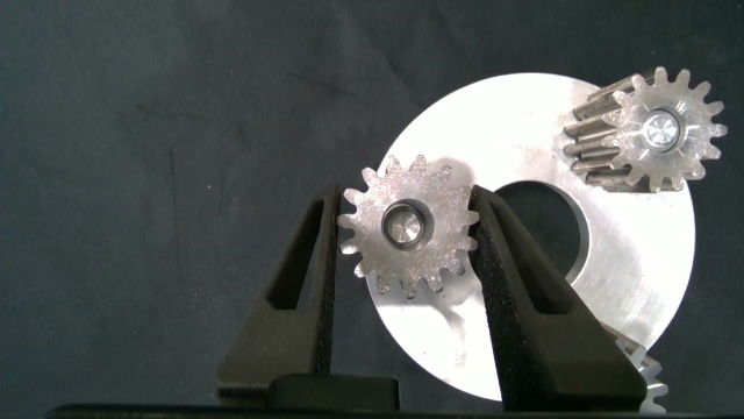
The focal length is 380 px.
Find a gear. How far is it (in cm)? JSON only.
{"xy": [412, 217], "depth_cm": 11.7}
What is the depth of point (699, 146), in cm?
13.2
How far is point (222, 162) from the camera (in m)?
0.17
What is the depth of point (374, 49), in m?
0.16
